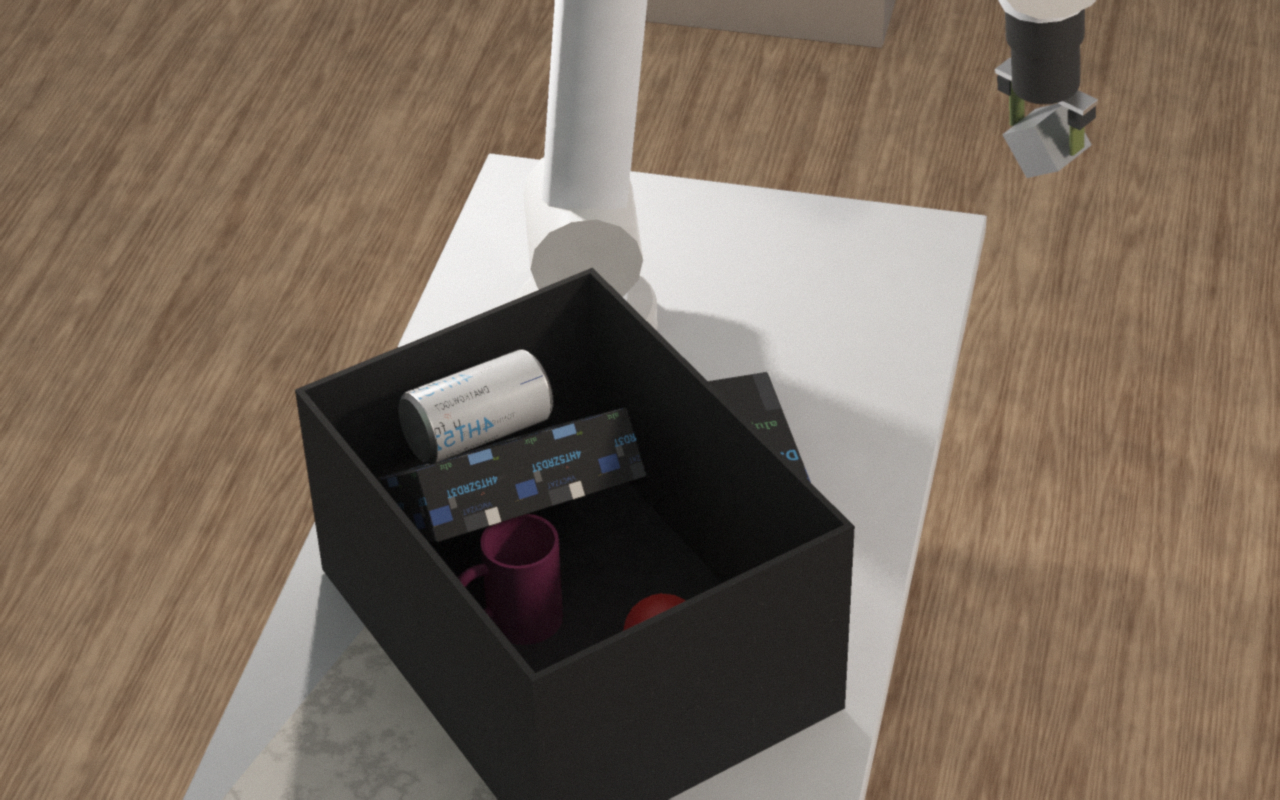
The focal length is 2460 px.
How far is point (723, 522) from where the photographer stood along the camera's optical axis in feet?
7.121

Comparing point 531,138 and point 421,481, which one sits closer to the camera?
point 421,481

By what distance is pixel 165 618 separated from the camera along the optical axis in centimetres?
313.1

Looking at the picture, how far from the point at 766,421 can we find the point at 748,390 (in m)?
0.048

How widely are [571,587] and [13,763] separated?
1.044 metres

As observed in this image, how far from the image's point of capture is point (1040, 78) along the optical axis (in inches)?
90.89

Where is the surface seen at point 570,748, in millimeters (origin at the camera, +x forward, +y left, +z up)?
(1925, 54, -273)

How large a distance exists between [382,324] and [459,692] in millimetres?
1592

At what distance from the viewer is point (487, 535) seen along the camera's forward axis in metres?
2.144

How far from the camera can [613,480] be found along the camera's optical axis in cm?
213.8

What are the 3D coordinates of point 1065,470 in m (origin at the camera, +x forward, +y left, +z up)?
(3.301, -0.572, -0.095)

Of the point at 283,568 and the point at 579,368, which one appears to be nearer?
the point at 579,368

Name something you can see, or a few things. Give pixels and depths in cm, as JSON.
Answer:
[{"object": "mug", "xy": [521, 578], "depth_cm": 211.6}, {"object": "block", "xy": [1042, 141], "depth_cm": 236.6}]

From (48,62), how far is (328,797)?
2.338 meters

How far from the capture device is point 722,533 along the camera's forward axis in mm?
2181

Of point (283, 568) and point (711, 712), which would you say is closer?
point (711, 712)

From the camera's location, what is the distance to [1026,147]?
2.390 m

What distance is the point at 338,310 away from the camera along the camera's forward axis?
358.6cm
